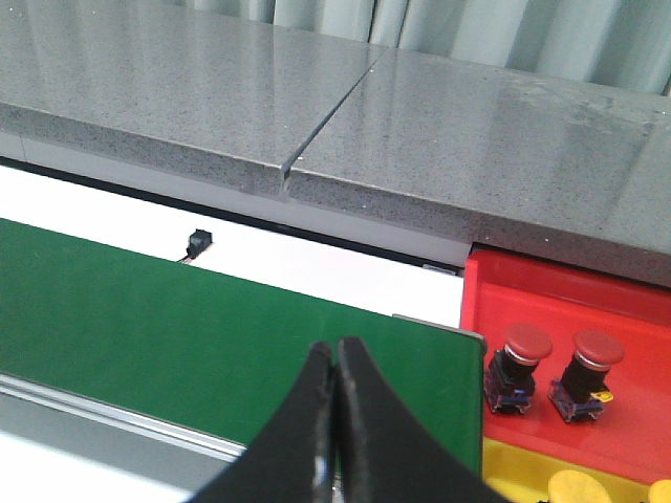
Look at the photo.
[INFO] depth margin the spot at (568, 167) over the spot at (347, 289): 115 mm
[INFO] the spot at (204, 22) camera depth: 1070 mm
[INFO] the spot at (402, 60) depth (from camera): 1017 mm
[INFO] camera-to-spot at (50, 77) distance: 720 mm
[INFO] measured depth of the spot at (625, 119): 870 mm
